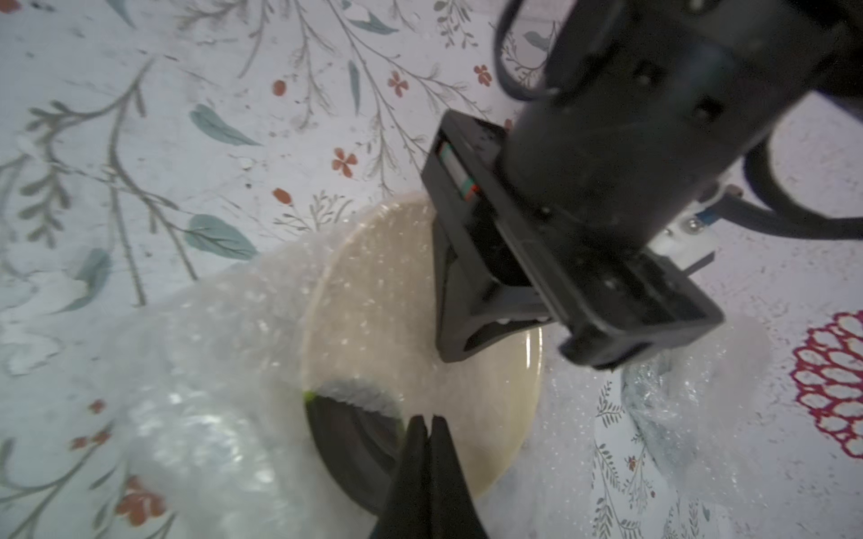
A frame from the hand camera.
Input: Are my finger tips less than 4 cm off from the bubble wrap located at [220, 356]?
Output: No.
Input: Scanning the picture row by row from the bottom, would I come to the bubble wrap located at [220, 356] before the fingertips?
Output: No.
